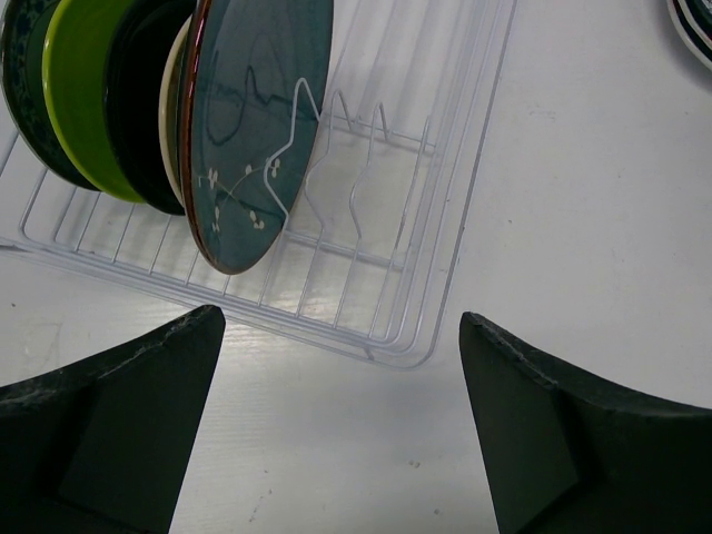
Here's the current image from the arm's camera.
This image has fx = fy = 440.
Would translating the green plate located at (80, 33) in the image's +x direction increase its horizontal distance from the gripper? True or false?
Answer:
False.
Toward the rack located at (352, 283), how far does the green plate located at (80, 33) need to go in each camera direction: left/right, up/down, forward/back? Answer in inches. Round it.
Answer:
6 right, 6 down and 5 forward
Which is it for the rack located at (352, 283) to reach the large dark teal plate located at (250, 49): farther from the camera, or closer to it?
Answer:
closer
